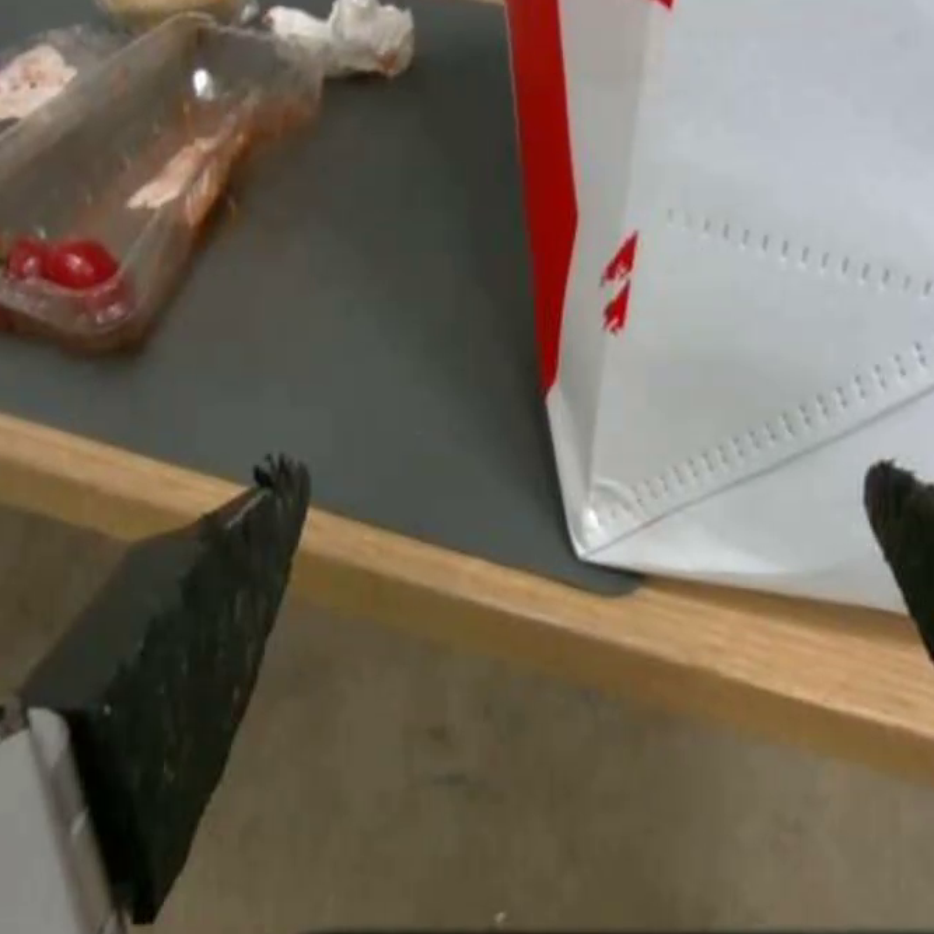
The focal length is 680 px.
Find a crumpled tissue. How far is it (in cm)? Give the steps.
Location: (346, 25)
Opposite edges: (271, 33), (414, 30)
Span in the image = √((414 - 271)² + (33 - 30)²) = 143 px
Actual span ≈ 8.3 cm
Depth = focal length · actual span / span in the image = 680 · 8.3 / 143 = 39.5 cm
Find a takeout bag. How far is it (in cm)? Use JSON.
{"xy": [868, 263], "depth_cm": 16.5}
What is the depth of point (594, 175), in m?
0.180
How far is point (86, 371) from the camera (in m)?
0.262
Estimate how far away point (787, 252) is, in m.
0.168
